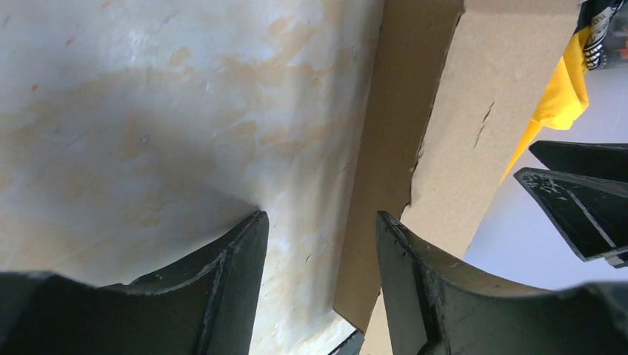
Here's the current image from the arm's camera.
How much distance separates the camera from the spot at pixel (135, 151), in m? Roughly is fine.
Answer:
~0.09 meters
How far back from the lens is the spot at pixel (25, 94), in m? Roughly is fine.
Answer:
~0.07 meters
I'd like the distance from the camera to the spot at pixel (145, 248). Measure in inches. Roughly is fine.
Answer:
~4 inches
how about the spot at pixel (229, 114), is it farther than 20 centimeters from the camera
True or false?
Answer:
false
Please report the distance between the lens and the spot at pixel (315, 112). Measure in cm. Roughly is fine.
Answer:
~15 centimeters
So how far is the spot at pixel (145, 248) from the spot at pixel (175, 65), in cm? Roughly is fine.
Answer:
~6 centimeters
